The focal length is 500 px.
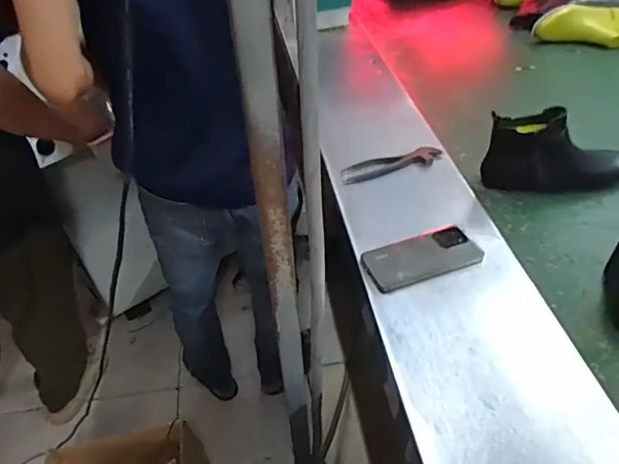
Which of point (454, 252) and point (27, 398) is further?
point (27, 398)

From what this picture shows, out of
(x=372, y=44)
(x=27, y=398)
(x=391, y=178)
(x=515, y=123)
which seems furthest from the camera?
(x=27, y=398)

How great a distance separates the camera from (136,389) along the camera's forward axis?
150.4cm

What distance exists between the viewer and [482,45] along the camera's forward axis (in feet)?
4.853

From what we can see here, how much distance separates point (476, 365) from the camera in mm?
655

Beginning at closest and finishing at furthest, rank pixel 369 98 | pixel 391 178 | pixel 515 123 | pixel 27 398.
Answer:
1. pixel 515 123
2. pixel 391 178
3. pixel 369 98
4. pixel 27 398

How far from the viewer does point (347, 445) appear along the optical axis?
1371 millimetres

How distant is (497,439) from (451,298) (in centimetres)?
21.0

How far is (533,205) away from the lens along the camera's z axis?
0.911 m

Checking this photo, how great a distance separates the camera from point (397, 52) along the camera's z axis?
1429 millimetres

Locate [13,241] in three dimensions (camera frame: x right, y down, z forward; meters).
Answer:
(-0.659, 0.021, 1.054)

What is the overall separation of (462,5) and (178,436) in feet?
4.932

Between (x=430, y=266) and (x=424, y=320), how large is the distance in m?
0.102

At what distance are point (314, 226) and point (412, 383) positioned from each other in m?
0.255

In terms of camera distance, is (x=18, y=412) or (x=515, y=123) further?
(x=18, y=412)

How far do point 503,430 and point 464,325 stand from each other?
152 mm

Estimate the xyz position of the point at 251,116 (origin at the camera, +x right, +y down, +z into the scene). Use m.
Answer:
(-0.048, -0.094, 0.405)

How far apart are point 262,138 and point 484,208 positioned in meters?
0.577

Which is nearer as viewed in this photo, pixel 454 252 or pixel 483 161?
pixel 454 252

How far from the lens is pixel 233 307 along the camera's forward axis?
186.0 cm

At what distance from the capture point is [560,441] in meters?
0.576

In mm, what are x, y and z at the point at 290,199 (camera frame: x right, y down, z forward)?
(-19, -32, 484)

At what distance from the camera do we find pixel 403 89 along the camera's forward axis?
1.203 meters
